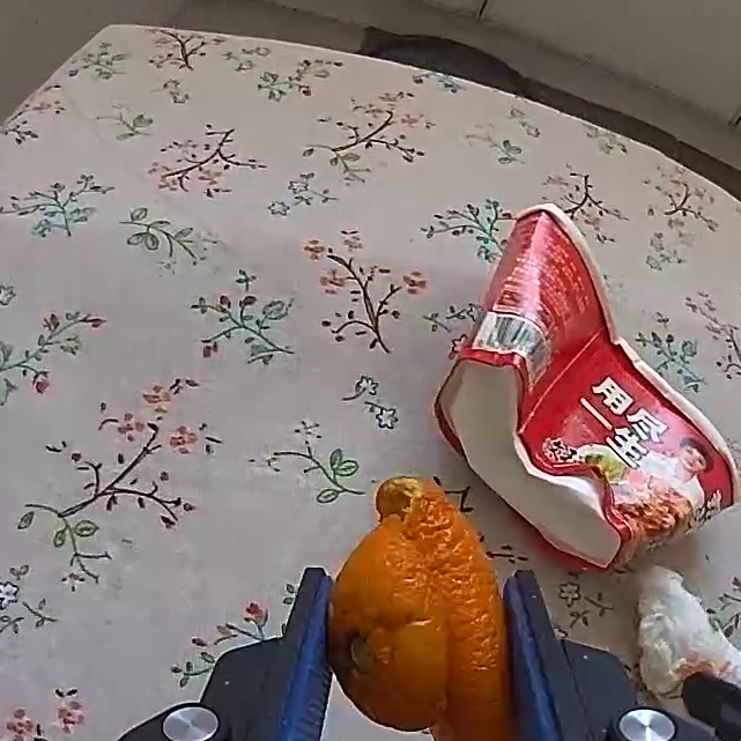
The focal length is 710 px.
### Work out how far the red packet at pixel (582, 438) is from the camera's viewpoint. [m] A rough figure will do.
0.26 meters.

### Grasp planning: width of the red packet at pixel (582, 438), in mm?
102 millimeters.

